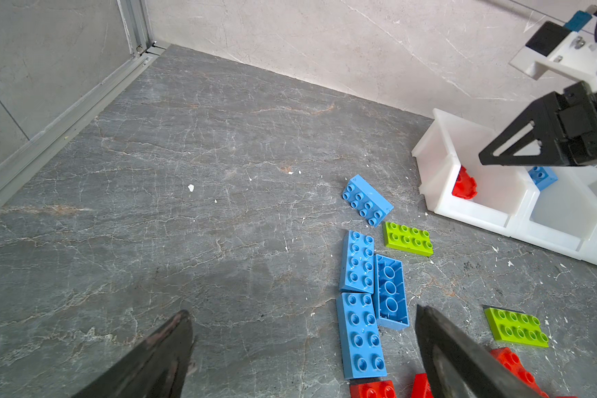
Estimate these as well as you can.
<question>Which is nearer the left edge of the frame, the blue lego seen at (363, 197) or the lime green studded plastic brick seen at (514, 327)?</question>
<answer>the blue lego</answer>
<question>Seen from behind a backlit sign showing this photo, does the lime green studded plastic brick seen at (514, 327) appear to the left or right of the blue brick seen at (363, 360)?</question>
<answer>left</answer>
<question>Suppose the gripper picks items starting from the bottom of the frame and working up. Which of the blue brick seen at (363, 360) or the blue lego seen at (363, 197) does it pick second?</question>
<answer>the blue lego</answer>
